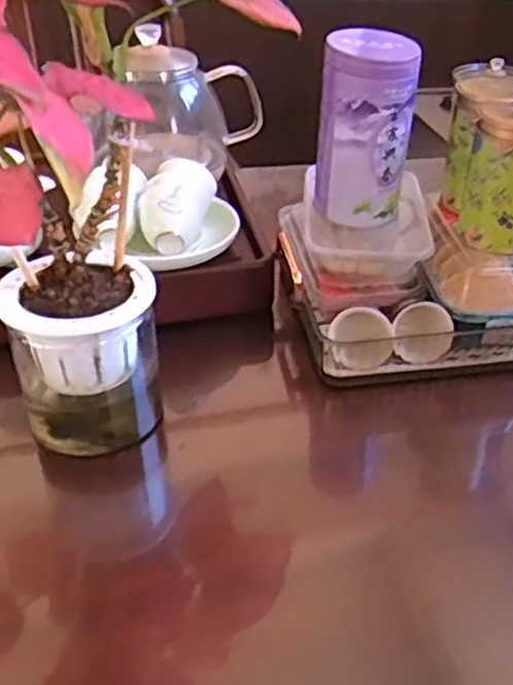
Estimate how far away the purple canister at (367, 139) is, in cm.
65.9
